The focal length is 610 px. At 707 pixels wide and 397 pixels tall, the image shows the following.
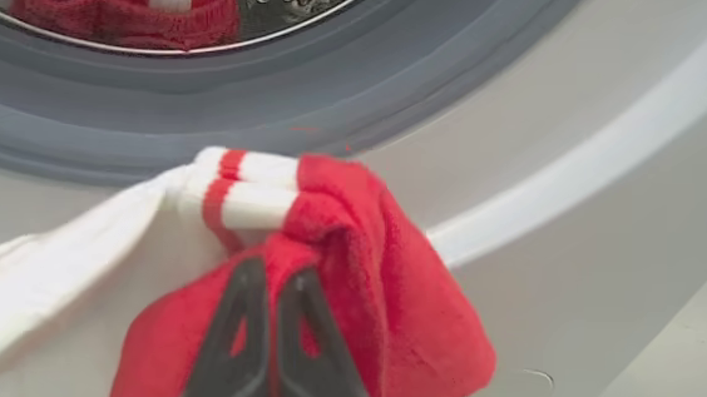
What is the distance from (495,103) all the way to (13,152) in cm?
18.0

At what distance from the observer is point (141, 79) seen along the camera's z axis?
23.1 centimetres

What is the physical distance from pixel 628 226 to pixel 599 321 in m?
0.088

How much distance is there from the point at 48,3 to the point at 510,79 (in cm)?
18.3

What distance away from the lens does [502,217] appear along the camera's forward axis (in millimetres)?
278

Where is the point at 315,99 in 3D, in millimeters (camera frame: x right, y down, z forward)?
(-15, -35, 225)

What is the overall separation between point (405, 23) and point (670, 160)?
126mm

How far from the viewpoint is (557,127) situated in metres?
0.262

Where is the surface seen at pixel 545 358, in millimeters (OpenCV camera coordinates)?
(114, 99, 384)

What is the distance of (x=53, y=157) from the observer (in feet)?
0.673

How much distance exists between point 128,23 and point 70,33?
0.080ft

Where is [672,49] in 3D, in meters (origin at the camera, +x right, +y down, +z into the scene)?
(0.118, -0.055, 0.246)

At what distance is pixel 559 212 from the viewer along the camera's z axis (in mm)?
275

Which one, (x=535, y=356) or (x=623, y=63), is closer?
(x=623, y=63)

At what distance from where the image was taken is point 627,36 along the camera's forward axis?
0.239 metres

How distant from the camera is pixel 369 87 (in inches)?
8.77

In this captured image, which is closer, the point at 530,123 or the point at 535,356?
the point at 530,123

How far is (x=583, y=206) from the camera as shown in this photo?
10.87 inches

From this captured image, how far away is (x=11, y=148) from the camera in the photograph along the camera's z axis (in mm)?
198

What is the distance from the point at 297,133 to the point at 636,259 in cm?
19.4
